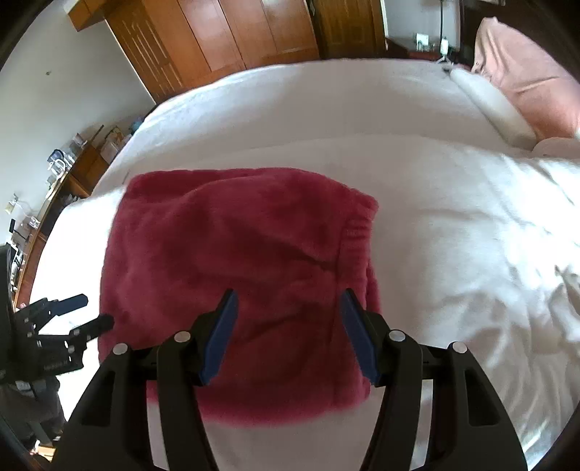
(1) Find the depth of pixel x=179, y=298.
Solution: Somewhere near 17.3 cm.
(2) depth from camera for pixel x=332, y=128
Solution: 58.8 cm, roughly.
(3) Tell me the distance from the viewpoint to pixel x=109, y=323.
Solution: Its depth is about 16.1 cm.
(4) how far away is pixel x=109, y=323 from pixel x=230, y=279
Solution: 14.8 cm
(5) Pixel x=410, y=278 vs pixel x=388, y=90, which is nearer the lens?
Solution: Pretty sure it's pixel x=410, y=278.
